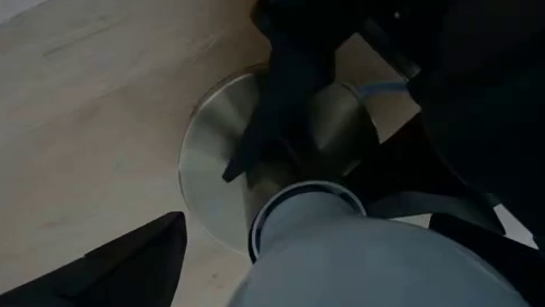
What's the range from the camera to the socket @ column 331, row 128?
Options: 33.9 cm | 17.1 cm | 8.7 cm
17.1 cm
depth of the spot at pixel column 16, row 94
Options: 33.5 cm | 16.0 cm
16.0 cm
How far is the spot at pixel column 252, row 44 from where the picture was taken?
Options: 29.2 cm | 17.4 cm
17.4 cm
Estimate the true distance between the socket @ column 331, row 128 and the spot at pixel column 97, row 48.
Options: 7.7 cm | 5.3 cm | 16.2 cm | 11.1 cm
11.1 cm
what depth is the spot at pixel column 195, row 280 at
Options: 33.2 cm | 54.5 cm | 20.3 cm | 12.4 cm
20.3 cm
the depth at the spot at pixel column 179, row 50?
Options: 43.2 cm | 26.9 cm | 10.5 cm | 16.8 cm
16.8 cm
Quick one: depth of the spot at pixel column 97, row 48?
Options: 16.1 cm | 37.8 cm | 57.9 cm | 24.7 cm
16.1 cm
